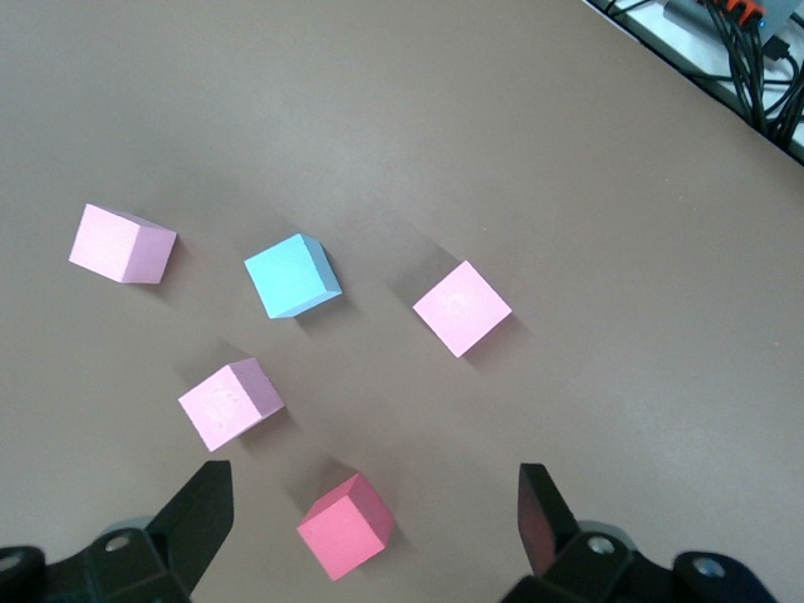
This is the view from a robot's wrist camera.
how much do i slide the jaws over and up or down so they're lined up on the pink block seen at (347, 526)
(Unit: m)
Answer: left 0.044m and down 0.162m
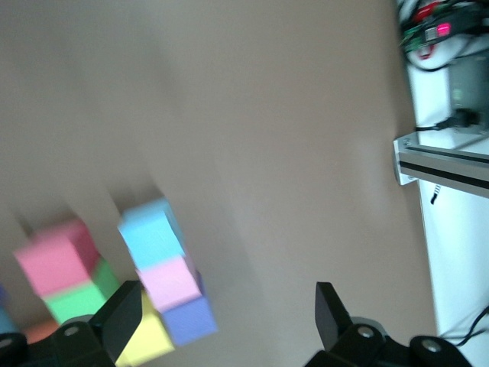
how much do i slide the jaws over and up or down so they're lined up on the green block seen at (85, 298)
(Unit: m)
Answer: left 0.188m and down 0.092m
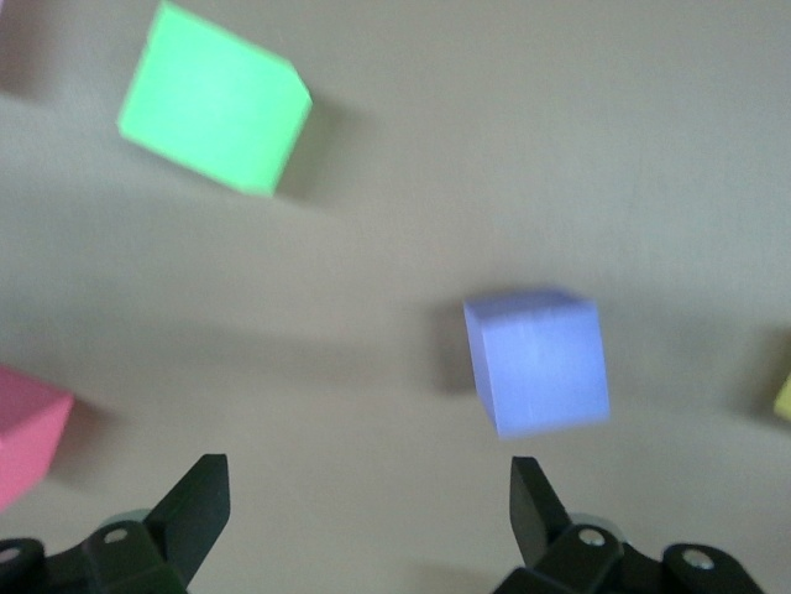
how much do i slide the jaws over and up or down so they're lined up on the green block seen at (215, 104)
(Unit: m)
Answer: left 0.073m and up 0.147m
